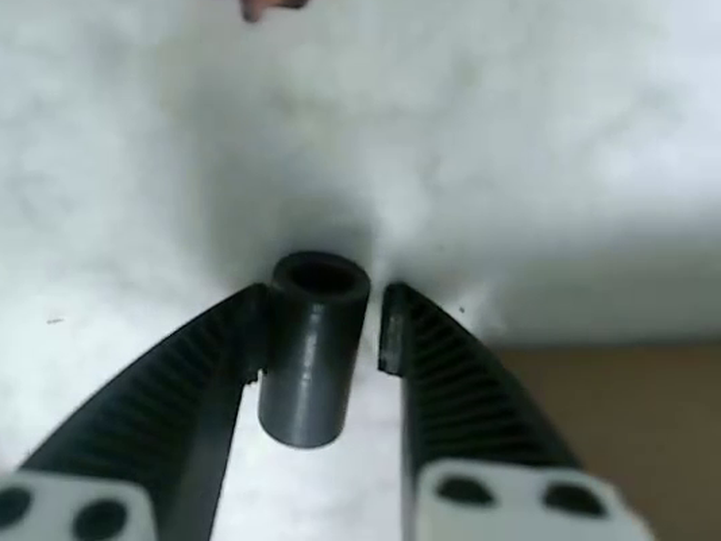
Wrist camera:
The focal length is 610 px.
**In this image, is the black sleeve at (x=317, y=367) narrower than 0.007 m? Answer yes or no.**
no

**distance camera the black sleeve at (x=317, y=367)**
12 cm

